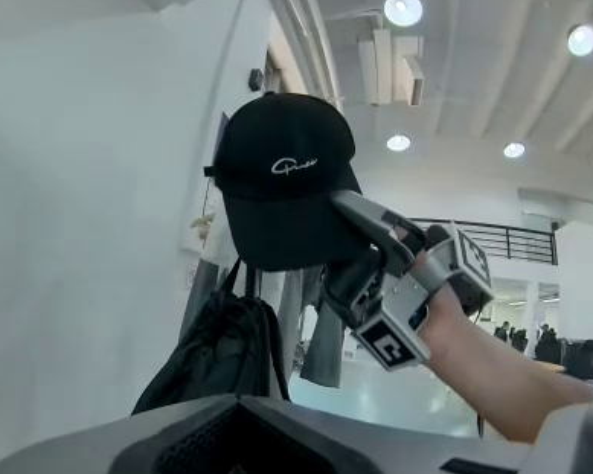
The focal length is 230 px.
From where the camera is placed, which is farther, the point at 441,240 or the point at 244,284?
the point at 244,284

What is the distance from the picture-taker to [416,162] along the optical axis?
6325mm

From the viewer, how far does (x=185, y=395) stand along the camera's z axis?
0.713 feet

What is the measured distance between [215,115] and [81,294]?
1.155m

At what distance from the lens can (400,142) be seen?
5.243m

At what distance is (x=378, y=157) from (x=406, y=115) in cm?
137.7

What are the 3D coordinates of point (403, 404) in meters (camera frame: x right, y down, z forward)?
(1.932, 2.621, 3.174)

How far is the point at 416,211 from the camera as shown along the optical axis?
6.007 m

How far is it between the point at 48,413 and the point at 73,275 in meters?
0.449

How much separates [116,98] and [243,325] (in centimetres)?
90.1

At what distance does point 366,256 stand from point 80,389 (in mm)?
872

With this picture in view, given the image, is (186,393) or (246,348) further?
(246,348)

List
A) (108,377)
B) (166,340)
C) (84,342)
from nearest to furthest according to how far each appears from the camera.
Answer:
1. (84,342)
2. (108,377)
3. (166,340)

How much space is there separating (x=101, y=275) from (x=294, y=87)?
13.474ft

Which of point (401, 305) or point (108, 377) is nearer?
point (401, 305)

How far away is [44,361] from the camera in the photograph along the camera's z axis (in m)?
0.326

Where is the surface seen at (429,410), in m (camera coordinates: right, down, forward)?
(2.402, 2.694, 3.077)

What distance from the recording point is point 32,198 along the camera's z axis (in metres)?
0.362

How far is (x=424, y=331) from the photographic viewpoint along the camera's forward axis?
18.6cm

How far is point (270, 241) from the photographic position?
246 mm

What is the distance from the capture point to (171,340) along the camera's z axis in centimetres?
85.0

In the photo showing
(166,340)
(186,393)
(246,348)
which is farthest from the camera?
(166,340)

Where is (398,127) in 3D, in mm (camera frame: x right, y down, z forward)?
(2772, -2944, 6118)
